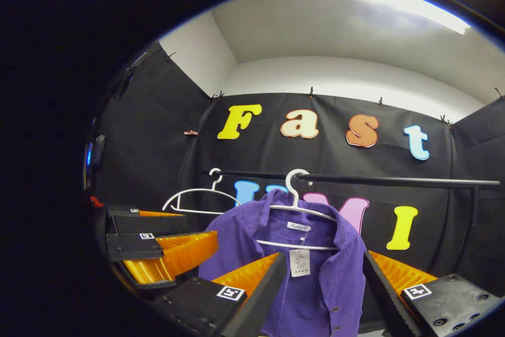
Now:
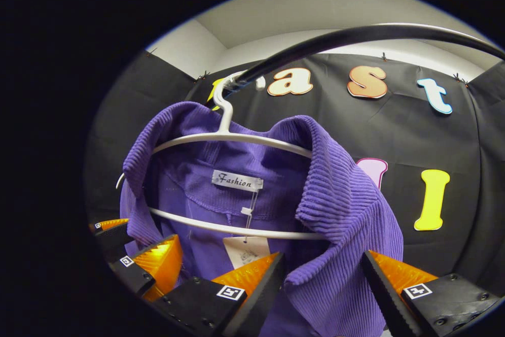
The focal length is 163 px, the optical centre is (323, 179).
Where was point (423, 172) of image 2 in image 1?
[396, 208]
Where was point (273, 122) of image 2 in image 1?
[285, 162]
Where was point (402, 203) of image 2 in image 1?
[377, 230]
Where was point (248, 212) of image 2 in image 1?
[303, 239]
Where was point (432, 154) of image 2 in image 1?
[405, 194]
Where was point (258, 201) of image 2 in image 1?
[307, 235]
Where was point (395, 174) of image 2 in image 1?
[374, 210]
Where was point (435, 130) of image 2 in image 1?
[411, 174]
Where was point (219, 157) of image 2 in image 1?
[288, 215]
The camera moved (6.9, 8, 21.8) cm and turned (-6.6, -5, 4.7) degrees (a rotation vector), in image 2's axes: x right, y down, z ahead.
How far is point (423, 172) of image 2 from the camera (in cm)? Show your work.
Match in image 1: (396, 208)
Lens distortion: too large to triangulate
Depth ≈ 58.7 cm
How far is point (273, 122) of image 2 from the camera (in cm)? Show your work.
Match in image 1: (285, 162)
Lens distortion: too large to triangulate
Depth ≈ 64.8 cm
